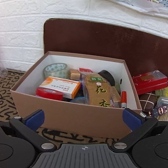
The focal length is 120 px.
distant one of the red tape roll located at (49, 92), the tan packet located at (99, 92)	The tan packet
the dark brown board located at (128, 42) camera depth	0.430 meters
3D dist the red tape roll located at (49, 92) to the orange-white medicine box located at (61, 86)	0.074 meters
